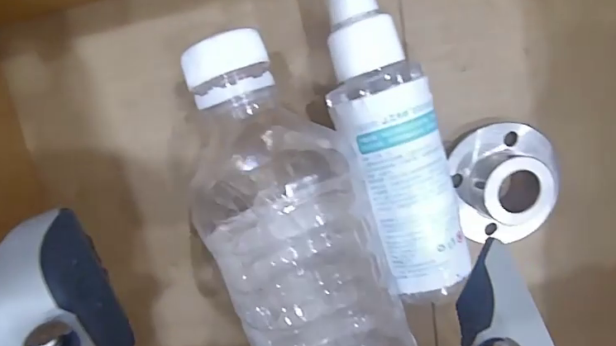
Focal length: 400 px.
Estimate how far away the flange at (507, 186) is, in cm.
18.2
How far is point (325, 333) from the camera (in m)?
0.138
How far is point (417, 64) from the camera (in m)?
0.150
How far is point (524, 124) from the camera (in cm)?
16.3
